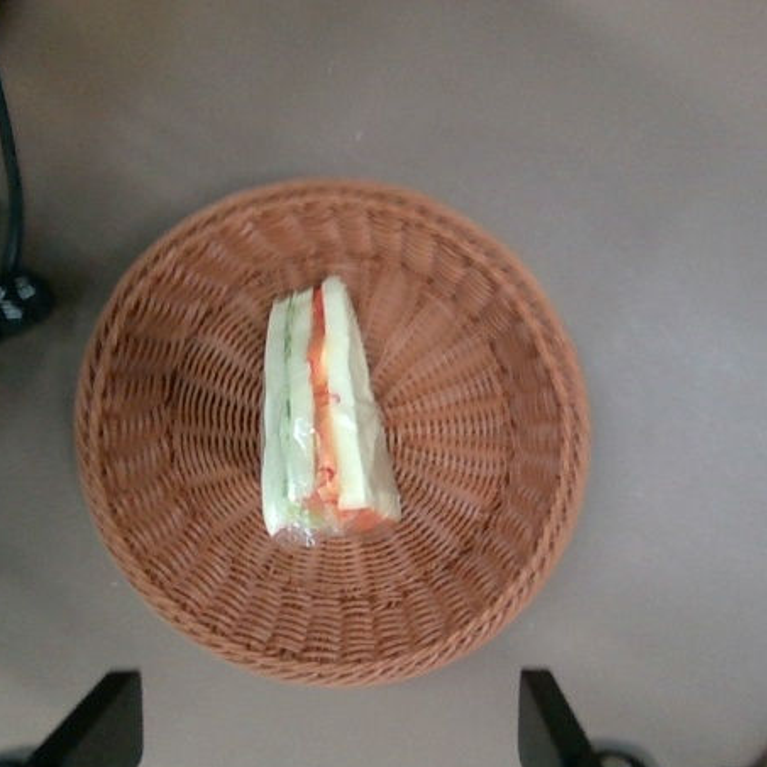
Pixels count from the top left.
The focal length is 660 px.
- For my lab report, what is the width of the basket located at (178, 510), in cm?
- 29.3 centimetres wide.
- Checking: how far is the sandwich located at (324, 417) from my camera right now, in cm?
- About 35.0 centimetres from the camera.
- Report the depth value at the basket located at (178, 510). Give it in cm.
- Depth: 39.6 centimetres.
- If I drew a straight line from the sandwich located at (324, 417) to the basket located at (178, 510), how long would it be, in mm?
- That's roughly 120 millimetres.
